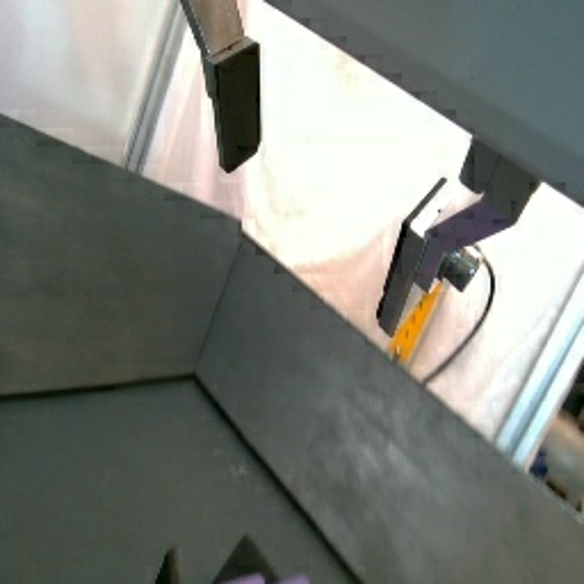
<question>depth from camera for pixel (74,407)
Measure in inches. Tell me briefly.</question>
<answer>Close to 14.1 inches.</answer>
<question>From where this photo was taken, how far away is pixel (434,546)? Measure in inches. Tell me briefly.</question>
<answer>The depth is 15.1 inches.</answer>
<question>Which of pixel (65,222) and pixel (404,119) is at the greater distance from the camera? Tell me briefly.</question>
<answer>Pixel (404,119) is further away.</answer>
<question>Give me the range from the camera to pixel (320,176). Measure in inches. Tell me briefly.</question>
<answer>Approximately 27.6 inches.</answer>
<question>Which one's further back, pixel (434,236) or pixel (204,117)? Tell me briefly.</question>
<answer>Probably pixel (204,117).</answer>
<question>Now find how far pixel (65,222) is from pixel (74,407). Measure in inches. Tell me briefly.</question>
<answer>About 5.8 inches.</answer>
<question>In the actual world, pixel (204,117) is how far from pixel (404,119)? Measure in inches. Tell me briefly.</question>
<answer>Just about 19.0 inches.</answer>
